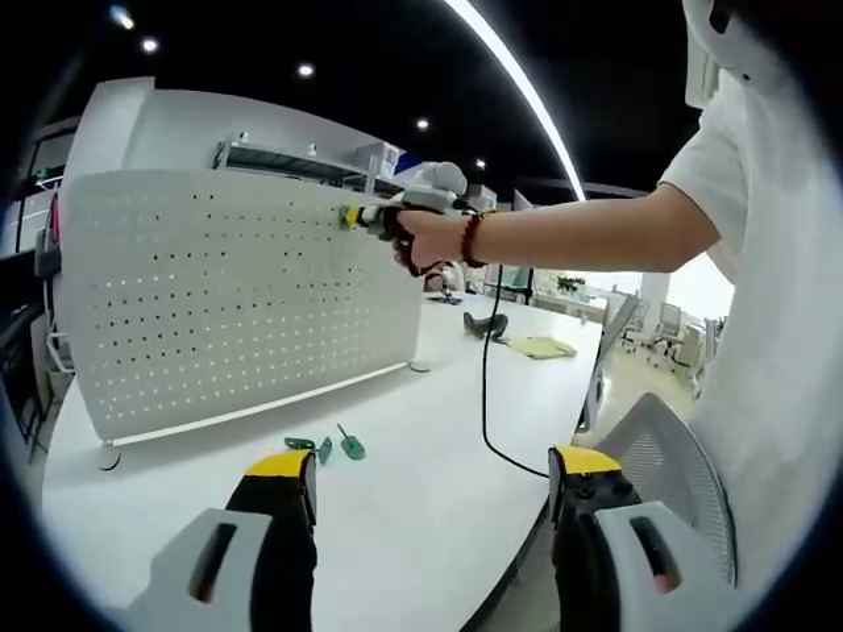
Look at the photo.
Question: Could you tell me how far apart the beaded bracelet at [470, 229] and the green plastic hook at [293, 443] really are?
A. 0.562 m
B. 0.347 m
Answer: B

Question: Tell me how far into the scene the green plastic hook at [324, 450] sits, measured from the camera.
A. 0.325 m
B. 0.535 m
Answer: A

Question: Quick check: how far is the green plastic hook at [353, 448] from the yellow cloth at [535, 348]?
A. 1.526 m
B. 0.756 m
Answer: B

